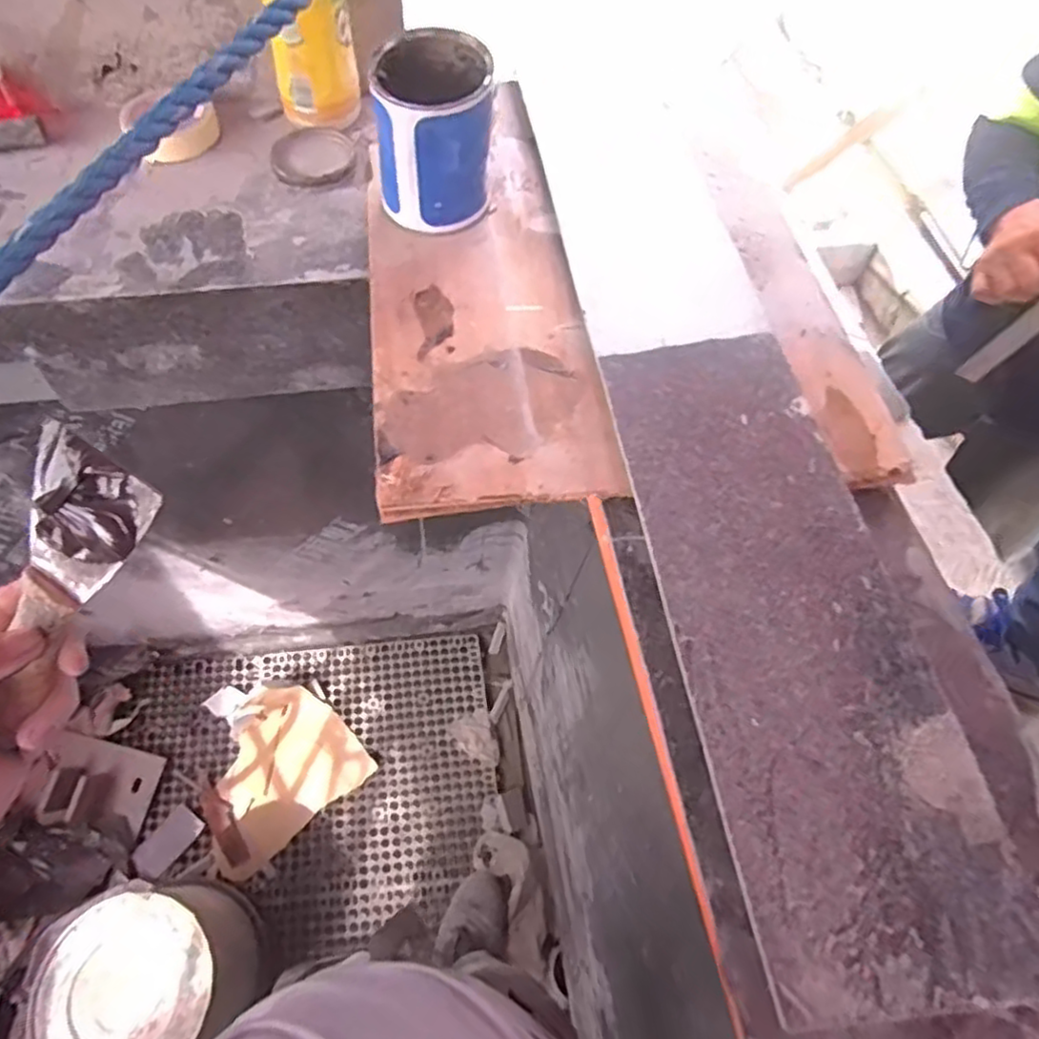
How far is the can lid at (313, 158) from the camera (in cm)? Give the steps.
Endpoints: (269, 157), (357, 157)
True size ≈ 9.0 cm
Size in the image = 357 - 269 = 88 px
Focal length ≈ 680 px
Depth = focal length × true size / size in the image = 680 × 9.0 / 88 = 69.5 cm
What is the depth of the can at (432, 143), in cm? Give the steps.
Endpoints: (432, 27), (432, 234)
True size ≈ 17.8 cm
Size in the image = 234 - 27 = 207 px
Depth = focal length × true size / size in the image = 680 × 17.8 / 207 = 58.5 cm
